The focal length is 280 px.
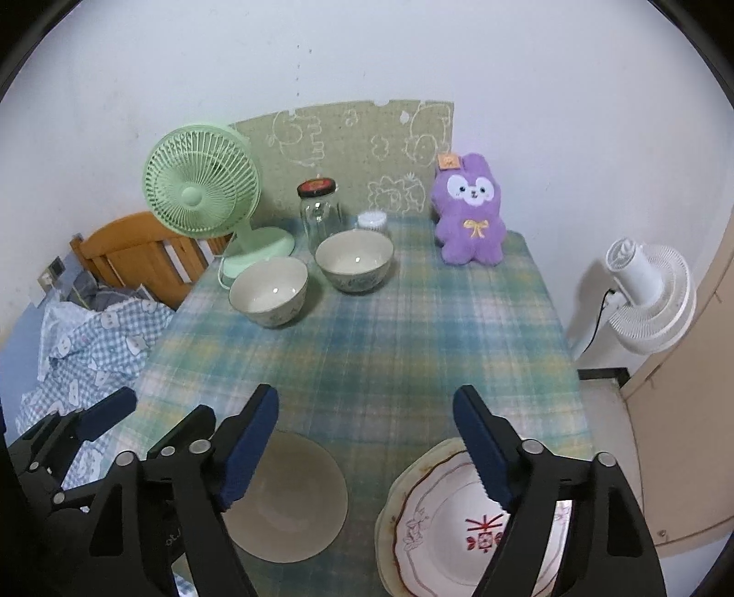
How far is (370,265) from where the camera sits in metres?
0.469

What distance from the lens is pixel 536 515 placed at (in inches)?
1.78

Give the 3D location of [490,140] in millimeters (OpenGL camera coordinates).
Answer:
(251, 349, -447)

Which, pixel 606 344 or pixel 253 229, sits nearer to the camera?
pixel 253 229

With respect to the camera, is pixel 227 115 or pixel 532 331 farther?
pixel 227 115

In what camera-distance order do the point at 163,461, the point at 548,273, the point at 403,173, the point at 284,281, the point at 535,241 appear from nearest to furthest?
the point at 163,461, the point at 284,281, the point at 403,173, the point at 535,241, the point at 548,273

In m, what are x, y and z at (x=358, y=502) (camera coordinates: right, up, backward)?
(-0.007, -0.197, -0.252)

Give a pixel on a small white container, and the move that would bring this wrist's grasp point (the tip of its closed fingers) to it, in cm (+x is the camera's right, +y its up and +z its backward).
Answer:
(372,221), offset (1.2, 20.4, -35.9)

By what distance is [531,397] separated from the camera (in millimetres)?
309

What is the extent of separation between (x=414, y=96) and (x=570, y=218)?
1.500ft

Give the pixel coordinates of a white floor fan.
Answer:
[642,294]

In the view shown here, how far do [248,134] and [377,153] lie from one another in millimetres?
291

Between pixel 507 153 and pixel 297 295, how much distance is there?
1.628ft

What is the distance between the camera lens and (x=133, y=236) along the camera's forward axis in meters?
0.689

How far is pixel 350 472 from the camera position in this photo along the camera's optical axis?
0.276 m

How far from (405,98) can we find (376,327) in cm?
43.1

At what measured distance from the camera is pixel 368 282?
0.417 meters

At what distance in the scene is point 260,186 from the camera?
40.0 centimetres

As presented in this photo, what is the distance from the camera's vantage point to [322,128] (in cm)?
48.0
